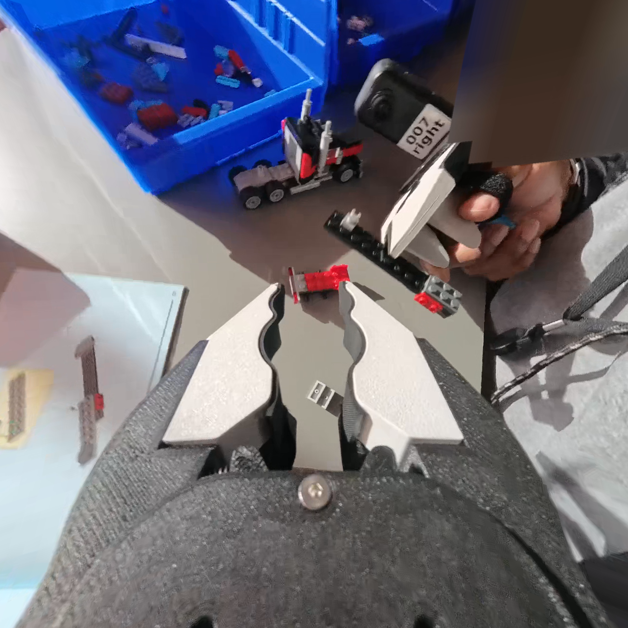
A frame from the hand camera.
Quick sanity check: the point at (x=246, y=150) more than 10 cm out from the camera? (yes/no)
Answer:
Yes.
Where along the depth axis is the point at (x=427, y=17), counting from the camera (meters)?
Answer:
0.322
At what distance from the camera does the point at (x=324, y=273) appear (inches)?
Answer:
9.2
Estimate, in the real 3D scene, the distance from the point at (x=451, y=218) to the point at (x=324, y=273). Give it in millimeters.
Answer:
104
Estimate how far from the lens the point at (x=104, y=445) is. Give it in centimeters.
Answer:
17.6
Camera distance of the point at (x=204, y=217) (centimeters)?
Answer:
24.9
